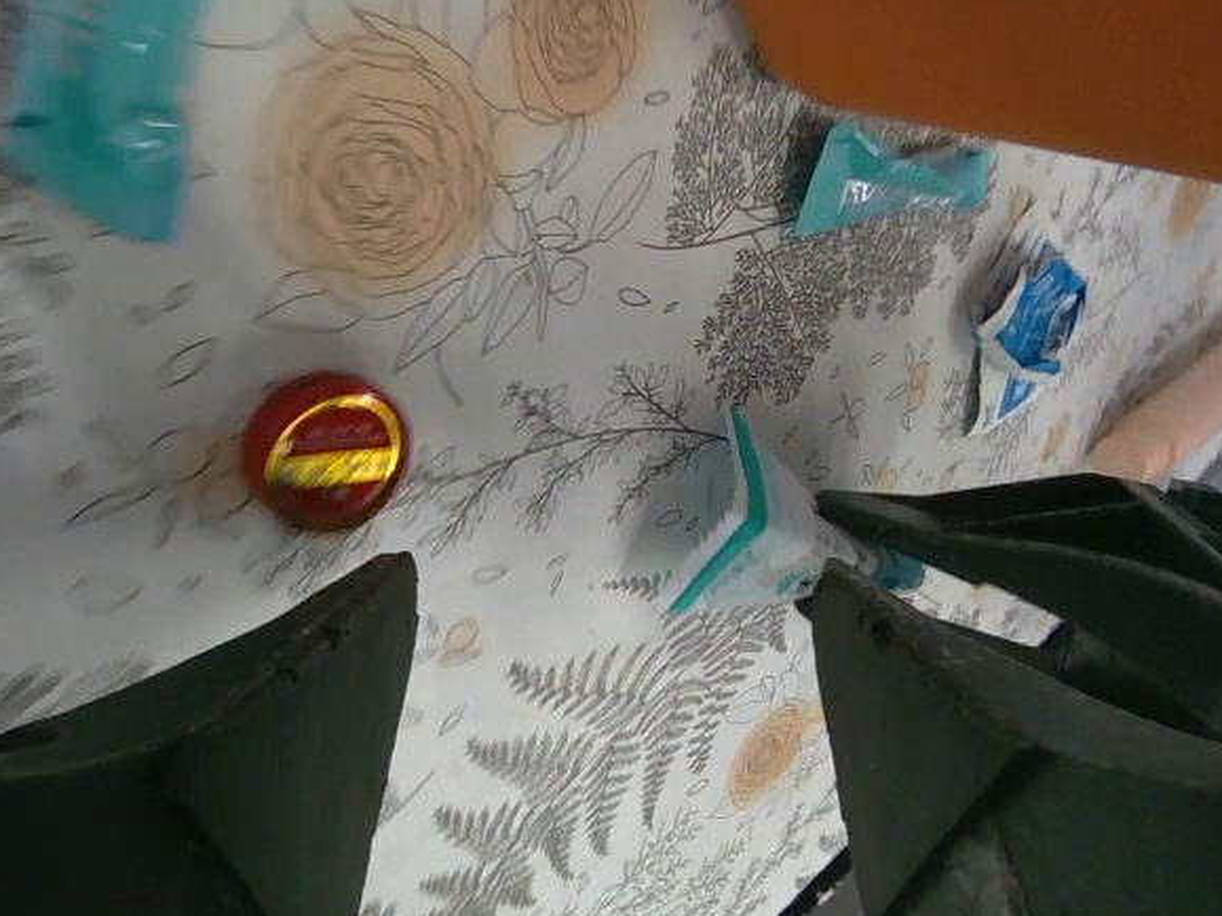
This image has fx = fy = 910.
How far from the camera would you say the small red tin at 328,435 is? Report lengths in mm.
138 mm
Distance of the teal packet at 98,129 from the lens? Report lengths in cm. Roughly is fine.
10 cm
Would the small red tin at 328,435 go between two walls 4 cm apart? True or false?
True
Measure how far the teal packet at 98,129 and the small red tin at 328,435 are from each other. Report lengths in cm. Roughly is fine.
5 cm
